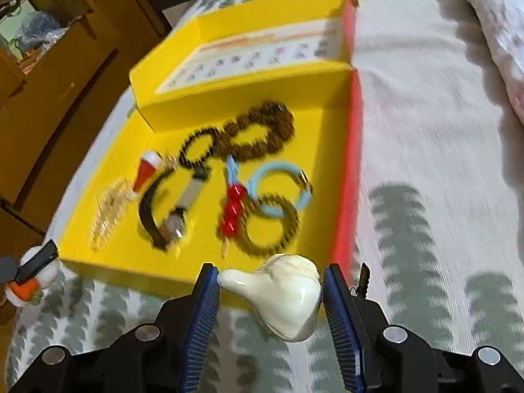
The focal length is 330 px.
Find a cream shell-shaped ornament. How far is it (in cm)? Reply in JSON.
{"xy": [284, 296], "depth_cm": 11.3}
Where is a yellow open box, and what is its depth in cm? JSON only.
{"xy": [170, 75], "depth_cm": 50.8}
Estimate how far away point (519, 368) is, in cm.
16.6
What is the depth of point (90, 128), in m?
1.15
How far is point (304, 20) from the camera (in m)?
0.52
